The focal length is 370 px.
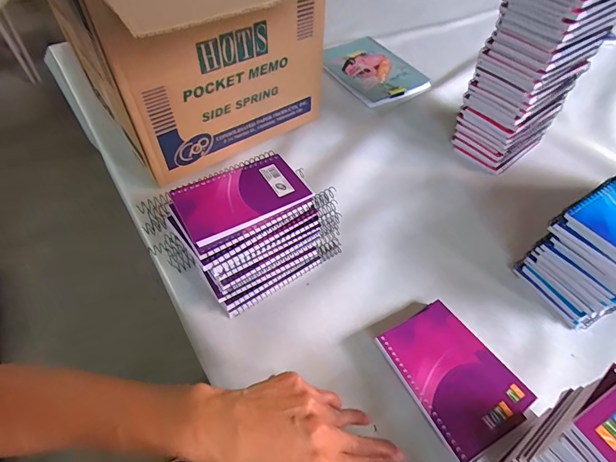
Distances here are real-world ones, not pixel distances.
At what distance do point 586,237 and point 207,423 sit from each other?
0.40 m

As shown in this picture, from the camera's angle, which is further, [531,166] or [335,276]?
[531,166]

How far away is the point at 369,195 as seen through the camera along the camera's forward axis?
556 millimetres

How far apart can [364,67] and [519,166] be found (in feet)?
1.23

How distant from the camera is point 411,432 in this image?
346 millimetres

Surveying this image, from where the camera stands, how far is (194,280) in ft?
1.52

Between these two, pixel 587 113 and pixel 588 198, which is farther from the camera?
pixel 587 113

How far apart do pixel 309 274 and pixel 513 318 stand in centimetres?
24.7

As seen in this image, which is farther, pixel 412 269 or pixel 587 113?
pixel 587 113

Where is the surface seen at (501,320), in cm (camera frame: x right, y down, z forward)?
(22.8, 10.6, 43.6)

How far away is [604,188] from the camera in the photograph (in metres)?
0.41

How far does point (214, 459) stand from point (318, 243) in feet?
0.85

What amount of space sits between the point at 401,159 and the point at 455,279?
0.24m

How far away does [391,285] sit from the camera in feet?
1.51

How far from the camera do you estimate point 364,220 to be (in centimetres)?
52.3

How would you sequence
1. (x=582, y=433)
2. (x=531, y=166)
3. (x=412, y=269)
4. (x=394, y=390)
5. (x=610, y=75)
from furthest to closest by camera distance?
(x=610, y=75), (x=531, y=166), (x=412, y=269), (x=394, y=390), (x=582, y=433)

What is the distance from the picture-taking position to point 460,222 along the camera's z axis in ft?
1.72

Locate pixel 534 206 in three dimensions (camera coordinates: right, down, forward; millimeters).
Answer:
(336, -36, 550)

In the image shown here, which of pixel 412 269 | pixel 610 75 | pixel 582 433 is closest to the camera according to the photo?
pixel 582 433

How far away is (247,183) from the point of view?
1.323ft

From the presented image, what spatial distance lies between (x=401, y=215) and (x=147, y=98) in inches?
14.37

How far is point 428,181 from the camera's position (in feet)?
1.91

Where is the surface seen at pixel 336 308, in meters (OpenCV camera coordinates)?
(0.034, 0.092, 0.438)
